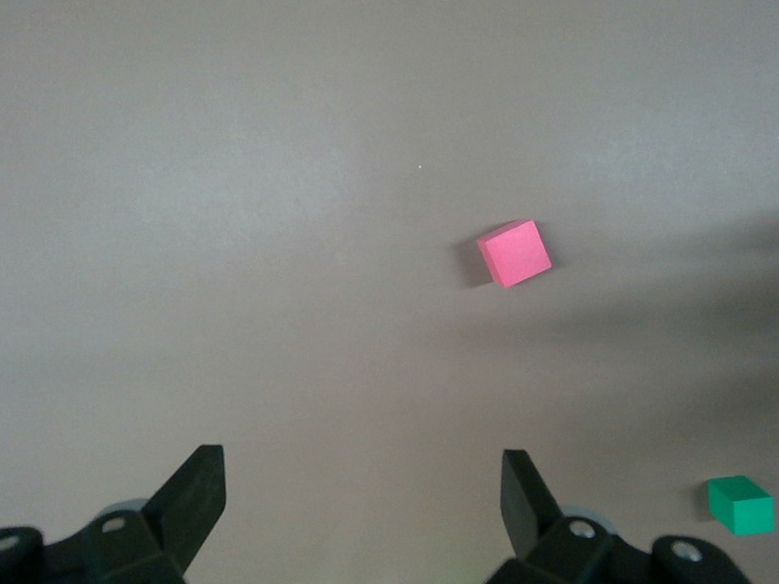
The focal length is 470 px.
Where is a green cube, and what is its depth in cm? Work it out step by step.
Location: (739, 504)
Edge pixels: (741, 476), (741, 534)
Size in the image = 534 - 476 = 58 px
Real size ≈ 7.4 cm
Depth = focal length · real size / size in the image = 470 · 7.4 / 58 = 60.0 cm
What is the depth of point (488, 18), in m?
0.547
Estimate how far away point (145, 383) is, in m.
0.631
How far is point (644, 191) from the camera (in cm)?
57.6
